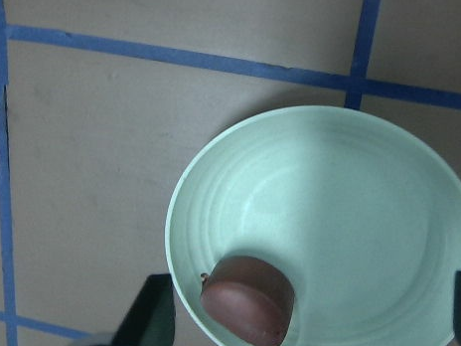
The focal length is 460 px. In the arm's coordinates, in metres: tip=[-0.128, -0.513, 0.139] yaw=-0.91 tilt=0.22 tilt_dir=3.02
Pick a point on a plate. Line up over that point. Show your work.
Plate: pixel (328, 193)
Going straight down, the gripper lands at: (328, 152)
Error right in the picture: about 0.001 m
Error up in the picture: about -0.028 m
Picture right, in the arm's axes = (cos(yaw), sin(yaw)) = (cos(-0.91), sin(-0.91)) = (0.614, -0.790)
Picture up, in the arm's axes = (-sin(yaw), cos(yaw)) = (0.790, 0.614)
Move = error right * picture right + error up * picture up = 0.001 * (0.614, -0.790) + (-0.028) * (0.790, 0.614) = (-0.022, -0.018) m
New position = tip + move = (-0.128, -0.513) + (-0.022, -0.018) = (-0.150, -0.531) m
Length of the move = sqrt((-0.022)^2 + (-0.018)^2) = 0.028 m
Already lined up (within 0.02 m)? 0.028 >= 0.02, so no
